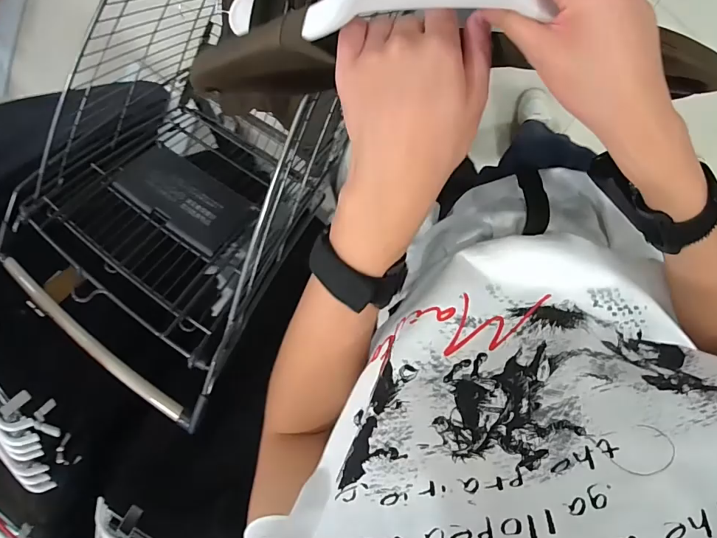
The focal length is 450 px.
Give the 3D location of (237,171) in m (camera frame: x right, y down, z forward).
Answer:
(-0.258, -0.196, 0.907)

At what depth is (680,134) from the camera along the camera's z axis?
0.197 meters

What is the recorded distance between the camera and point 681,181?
200 mm

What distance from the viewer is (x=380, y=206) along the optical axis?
0.834ft

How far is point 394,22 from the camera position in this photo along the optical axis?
0.255m

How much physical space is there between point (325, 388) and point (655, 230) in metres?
0.246

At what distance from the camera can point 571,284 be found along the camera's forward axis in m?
0.293

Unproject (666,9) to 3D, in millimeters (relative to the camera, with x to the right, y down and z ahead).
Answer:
(882, -770, 945)

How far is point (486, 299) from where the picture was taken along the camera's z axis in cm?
30.3

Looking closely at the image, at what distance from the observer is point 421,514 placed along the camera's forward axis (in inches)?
7.22

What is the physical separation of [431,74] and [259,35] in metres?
0.126

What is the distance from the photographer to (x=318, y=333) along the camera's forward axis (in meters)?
0.312

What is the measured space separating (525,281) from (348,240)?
0.430 feet

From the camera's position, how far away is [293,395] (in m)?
0.333

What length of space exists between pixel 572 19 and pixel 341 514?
273mm

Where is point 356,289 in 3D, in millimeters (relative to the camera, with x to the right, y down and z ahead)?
(-1, 12, 275)
